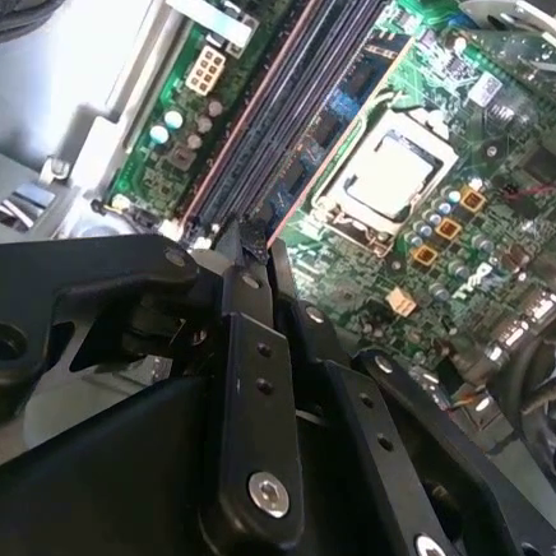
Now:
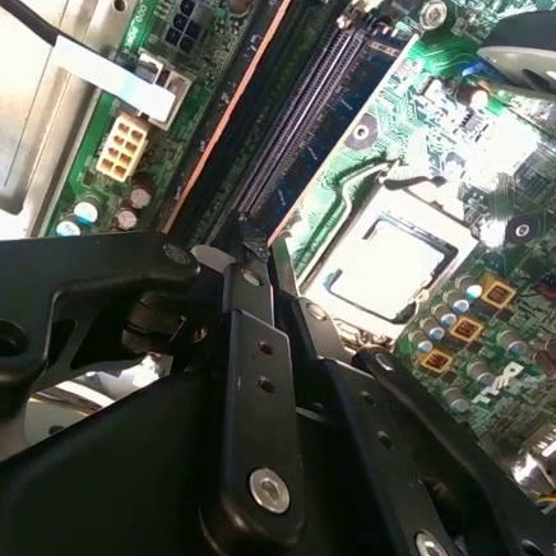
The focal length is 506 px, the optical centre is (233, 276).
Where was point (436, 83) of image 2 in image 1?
[430, 33]
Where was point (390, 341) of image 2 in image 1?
[391, 237]
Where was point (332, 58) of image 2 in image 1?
[358, 10]
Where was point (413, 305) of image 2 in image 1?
[409, 207]
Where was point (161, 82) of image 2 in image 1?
[240, 19]
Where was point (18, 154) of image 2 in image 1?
[119, 79]
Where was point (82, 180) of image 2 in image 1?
[170, 96]
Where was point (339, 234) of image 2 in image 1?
[356, 147]
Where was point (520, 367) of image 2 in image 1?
[490, 268]
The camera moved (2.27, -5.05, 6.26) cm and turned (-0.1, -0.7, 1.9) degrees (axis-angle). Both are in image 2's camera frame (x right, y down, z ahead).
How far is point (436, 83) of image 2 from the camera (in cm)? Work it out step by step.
Match in image 1: (430, 33)
Lens distortion: small
Without the rotation = (430, 33) rotated by (0.1, 0.7, -1.9) degrees = (429, 24)
Shift in y = 24 - 83 = -59 px
Pixels from centre = 24 - 276 = -252 px
Depth = (focal length · move down - pixels from centre · move ahead) / shift = (506 · (-5.05) - (-252) · 6.26) / (-59) = (-2555.3 - (-1577.52)) / (-59) = -977.78 / (-59) = 16.6 cm
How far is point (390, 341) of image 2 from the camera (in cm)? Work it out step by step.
Match in image 1: (391, 237)
Lens distortion: small
Without the rotation = (391, 237) rotated by (0.1, 0.7, -1.9) degrees = (396, 231)
Shift in y = 231 - 341 = -110 px
Pixels from centre = 231 - 276 = -45 px
Depth = (focal length · move down - pixels from centre · move ahead) / shift = (506 · (-5.05) - (-45) · 6.26) / (-110) = (-2555.3 - (-281.7)) / (-110) = -2273.6 / (-110) = 20.7 cm
